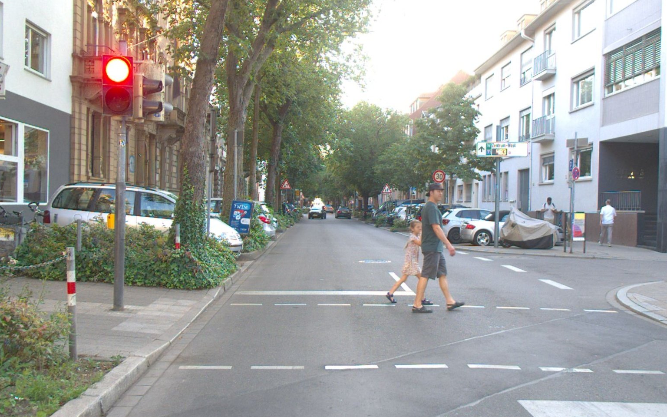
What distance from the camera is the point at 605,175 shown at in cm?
2910

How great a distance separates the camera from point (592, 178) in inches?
1169

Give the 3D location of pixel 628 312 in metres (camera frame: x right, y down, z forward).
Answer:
(4.42, 1.48, 10.51)

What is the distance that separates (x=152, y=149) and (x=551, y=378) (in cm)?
3021

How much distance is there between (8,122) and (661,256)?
19741 millimetres

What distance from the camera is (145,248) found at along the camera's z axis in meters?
13.5

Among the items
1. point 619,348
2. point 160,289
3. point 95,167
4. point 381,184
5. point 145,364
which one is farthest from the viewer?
point 381,184

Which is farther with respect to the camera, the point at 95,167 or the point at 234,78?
the point at 95,167

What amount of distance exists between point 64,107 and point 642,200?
74.2ft

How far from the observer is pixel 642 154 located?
2909 centimetres

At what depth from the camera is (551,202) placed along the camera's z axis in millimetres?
29735

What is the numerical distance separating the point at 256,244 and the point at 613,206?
14286mm

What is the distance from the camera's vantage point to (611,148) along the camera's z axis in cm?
2900

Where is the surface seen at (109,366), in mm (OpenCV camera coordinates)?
(-1994, 1338, 6226)

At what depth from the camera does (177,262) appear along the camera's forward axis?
11.7m

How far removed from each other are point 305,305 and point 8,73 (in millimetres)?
9882

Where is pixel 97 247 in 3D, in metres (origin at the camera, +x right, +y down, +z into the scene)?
(-4.11, 0.64, 12.21)

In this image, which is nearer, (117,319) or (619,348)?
(619,348)

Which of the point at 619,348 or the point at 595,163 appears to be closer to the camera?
the point at 619,348

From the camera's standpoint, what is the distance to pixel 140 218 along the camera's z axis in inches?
626

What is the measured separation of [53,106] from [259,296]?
13.5 metres

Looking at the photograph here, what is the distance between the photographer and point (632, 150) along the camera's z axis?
2909 centimetres

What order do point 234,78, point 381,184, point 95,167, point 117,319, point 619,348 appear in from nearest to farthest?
point 619,348 → point 117,319 → point 234,78 → point 95,167 → point 381,184
